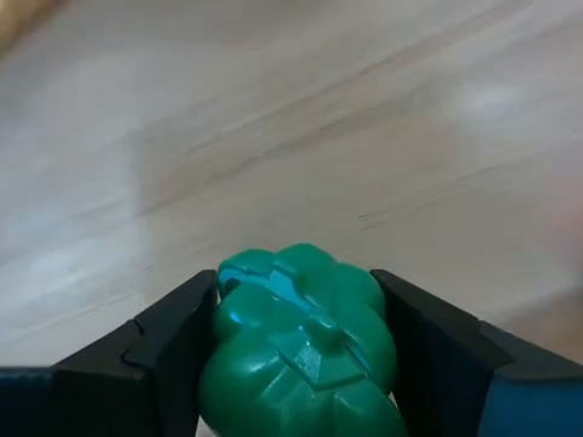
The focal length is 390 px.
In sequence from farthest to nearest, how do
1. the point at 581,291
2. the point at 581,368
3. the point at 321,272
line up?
the point at 581,291 → the point at 321,272 → the point at 581,368

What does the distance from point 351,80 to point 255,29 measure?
2.8 centimetres

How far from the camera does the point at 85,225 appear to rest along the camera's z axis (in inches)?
4.69

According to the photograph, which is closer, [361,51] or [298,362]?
[298,362]

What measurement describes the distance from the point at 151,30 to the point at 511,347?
108mm

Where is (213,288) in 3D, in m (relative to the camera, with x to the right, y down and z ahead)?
(-0.019, 0.017, 0.095)

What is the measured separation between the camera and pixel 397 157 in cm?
11.0

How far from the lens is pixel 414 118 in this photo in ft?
0.350

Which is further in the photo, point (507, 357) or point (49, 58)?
point (49, 58)

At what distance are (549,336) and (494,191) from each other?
0.167ft

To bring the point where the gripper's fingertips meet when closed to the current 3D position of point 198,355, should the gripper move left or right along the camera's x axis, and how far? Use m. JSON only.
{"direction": "left", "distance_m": 0.023}

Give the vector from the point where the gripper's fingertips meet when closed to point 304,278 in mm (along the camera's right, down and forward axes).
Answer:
(0, -7, -24)

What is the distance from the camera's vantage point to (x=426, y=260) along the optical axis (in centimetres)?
11.9

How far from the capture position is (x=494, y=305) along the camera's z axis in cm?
12.2

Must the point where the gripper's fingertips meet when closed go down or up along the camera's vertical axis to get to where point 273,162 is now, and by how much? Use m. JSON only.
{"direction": "up", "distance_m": 0.036}

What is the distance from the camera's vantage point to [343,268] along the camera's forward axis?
9.2 centimetres

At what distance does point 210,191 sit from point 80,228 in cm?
4.5

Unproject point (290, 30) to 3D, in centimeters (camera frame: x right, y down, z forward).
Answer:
(0.0, -4.8, 10.1)

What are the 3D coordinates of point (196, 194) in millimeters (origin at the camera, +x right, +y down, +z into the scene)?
(-28, -7, 115)

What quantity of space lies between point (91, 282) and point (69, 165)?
39 mm

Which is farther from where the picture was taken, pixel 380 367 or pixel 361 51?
pixel 361 51

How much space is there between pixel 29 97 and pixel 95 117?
20mm

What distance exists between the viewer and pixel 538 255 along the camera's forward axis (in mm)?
117

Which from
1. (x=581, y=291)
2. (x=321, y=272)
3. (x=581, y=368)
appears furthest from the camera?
(x=581, y=291)

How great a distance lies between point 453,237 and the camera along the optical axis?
11.6cm

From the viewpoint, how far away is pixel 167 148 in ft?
0.364

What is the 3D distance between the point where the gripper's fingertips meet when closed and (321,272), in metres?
0.023
